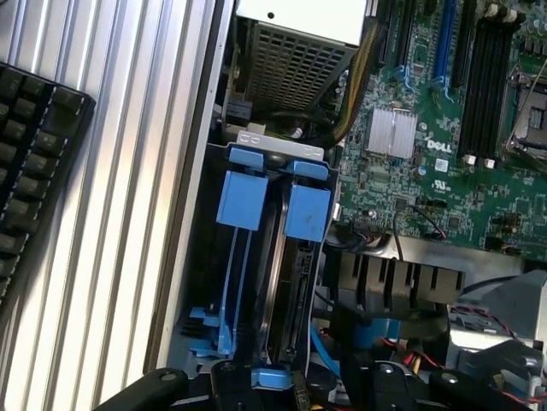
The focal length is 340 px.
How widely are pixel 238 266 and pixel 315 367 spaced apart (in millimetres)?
81

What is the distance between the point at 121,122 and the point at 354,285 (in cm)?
25.0

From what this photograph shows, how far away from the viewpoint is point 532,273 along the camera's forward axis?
25.9 centimetres

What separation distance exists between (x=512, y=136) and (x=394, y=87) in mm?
130

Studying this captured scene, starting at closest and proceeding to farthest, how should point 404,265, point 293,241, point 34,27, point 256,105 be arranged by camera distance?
point 293,241, point 404,265, point 256,105, point 34,27

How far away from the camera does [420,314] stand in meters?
0.235

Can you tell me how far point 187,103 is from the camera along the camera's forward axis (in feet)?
1.047

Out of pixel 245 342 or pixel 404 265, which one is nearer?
pixel 245 342

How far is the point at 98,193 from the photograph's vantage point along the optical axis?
0.306 m

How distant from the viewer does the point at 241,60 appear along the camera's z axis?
189 millimetres

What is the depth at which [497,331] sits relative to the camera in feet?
0.819

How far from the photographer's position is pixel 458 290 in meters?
0.245

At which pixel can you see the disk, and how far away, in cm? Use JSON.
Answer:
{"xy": [281, 290], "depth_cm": 17.2}

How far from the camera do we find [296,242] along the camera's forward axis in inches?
6.74

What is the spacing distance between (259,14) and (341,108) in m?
0.100

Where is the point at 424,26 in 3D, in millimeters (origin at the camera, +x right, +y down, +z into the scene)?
(147, -178, 324)

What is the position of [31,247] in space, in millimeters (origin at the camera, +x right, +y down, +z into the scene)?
(-203, 31, 279)

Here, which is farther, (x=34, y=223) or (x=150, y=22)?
(x=150, y=22)

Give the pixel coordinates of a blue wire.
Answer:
(320, 347)
